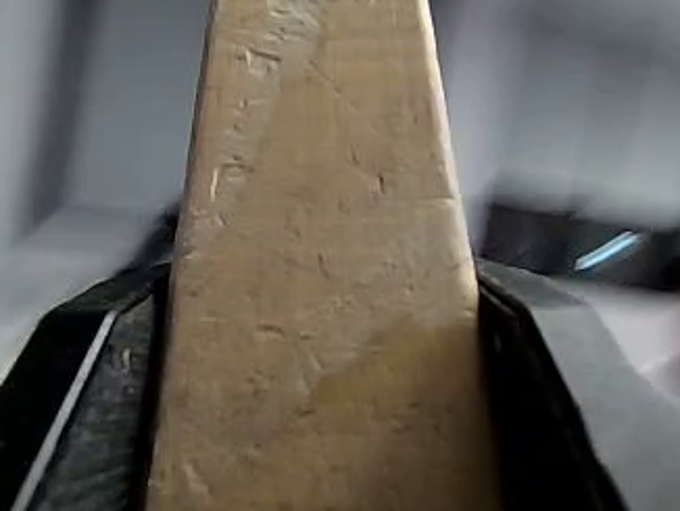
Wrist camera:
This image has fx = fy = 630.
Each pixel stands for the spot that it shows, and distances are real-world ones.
The distance of the point at column 368, row 353 from the point at column 201, row 253 is about 0.025 m.
The camera is separated from the point at column 201, row 253 by 0.081 m.
From where the picture was taken, the point at column 351, row 409 is about 0.074 m away.
Going straight from the point at column 201, row 230 to the point at column 468, row 380 covers 0.038 m.
The image puts the point at column 213, row 257 at a depth of 0.081 m.
